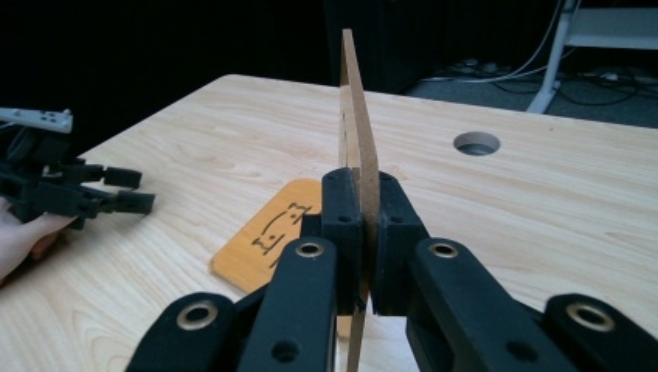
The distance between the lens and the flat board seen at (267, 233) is 32.2cm.
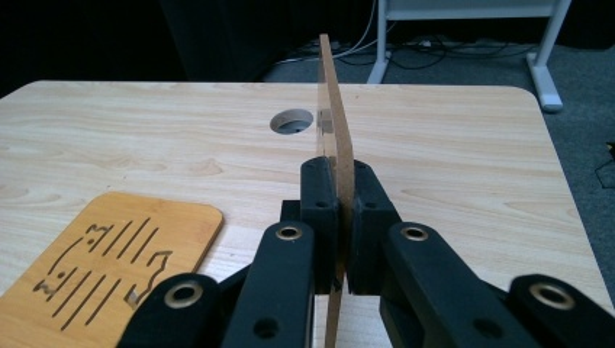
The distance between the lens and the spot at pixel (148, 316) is 5.2cm.
